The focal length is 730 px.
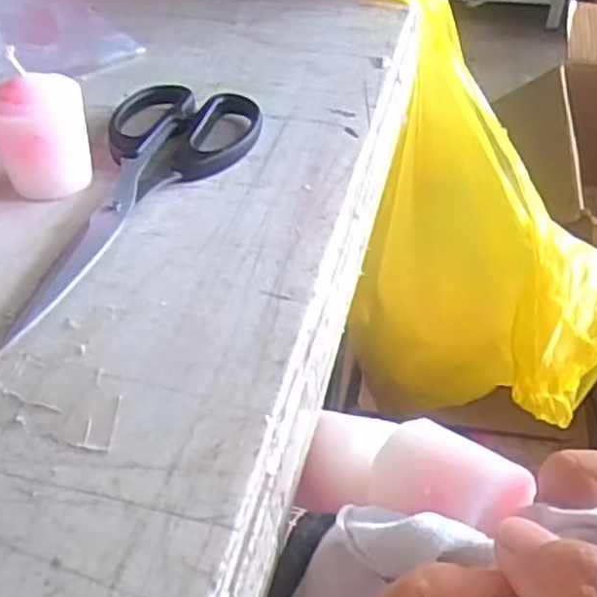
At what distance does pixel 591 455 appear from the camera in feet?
0.729

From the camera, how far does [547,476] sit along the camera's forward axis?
8.94 inches

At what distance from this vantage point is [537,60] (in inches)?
82.51

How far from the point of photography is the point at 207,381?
0.763 feet

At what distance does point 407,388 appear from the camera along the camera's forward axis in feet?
2.163

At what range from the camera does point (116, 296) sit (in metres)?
0.260

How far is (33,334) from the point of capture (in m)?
0.245

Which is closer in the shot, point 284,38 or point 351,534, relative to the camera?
point 351,534

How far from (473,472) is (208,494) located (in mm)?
82

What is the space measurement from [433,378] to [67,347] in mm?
439

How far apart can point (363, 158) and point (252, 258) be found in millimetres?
87

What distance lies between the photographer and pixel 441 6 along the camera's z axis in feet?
1.634

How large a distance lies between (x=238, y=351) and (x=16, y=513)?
8.4cm

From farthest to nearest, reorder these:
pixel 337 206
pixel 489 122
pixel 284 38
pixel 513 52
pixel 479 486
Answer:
pixel 513 52, pixel 489 122, pixel 284 38, pixel 337 206, pixel 479 486

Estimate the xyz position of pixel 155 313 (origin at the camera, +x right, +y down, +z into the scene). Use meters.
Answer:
(-0.050, 0.005, 0.254)

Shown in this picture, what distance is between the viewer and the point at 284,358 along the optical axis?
24.2cm

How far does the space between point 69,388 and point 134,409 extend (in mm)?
23

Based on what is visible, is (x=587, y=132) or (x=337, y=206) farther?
(x=587, y=132)

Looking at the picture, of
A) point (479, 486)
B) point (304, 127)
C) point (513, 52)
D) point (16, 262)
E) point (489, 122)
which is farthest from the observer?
point (513, 52)

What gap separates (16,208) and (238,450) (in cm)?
15.6

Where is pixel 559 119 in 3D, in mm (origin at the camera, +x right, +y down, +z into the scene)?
(328, -226, 926)

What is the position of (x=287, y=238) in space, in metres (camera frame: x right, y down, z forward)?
(-0.004, -0.024, 0.287)

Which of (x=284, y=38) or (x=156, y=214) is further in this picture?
(x=284, y=38)
